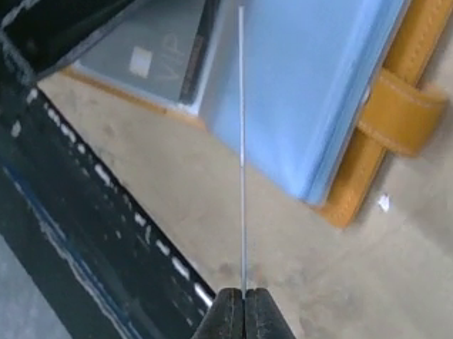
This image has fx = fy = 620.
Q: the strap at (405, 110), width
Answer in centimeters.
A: About 2.3 centimeters across.
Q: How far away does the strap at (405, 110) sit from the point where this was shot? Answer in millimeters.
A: I'd estimate 196 millimeters.
